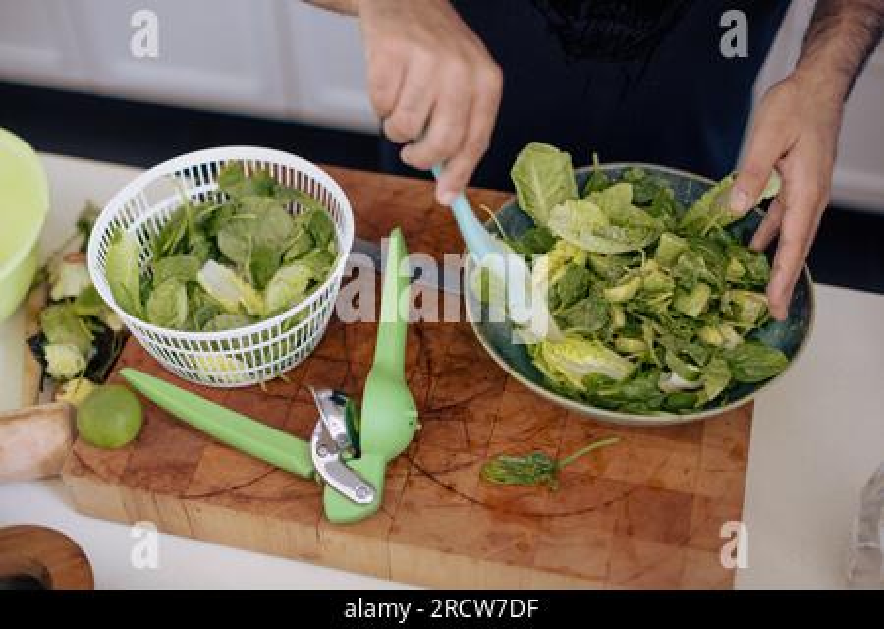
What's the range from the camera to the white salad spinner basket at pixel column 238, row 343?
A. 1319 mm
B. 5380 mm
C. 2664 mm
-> A
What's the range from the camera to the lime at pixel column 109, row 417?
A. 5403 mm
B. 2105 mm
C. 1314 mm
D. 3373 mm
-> C
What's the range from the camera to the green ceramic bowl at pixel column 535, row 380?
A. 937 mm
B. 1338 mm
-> B
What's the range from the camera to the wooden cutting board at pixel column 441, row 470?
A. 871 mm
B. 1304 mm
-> B
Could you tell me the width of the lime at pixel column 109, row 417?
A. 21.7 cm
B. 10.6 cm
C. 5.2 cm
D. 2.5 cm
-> C
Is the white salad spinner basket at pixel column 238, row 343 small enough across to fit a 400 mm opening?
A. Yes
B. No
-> A
